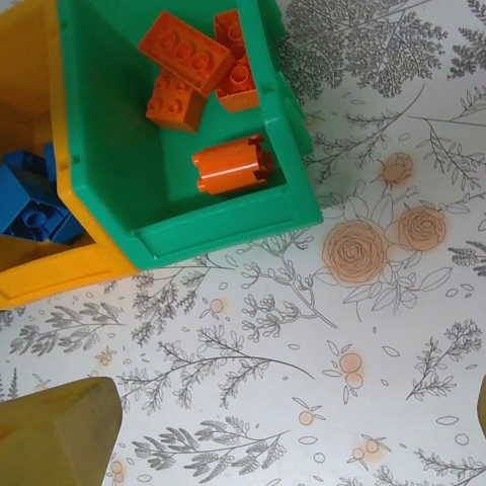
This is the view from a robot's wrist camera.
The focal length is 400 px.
The true width of the orange brick at [173, 45] is 3.1 centimeters.
The camera depth at the yellow bin is 29.4 centimeters.
